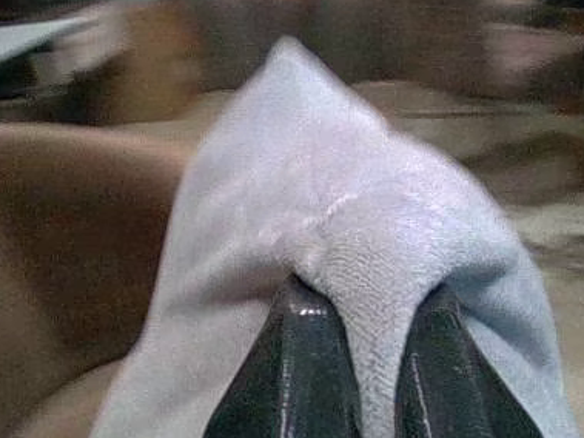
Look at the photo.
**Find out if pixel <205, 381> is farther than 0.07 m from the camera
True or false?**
True

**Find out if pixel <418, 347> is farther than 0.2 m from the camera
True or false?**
False

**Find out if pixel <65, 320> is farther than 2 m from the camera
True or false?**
False

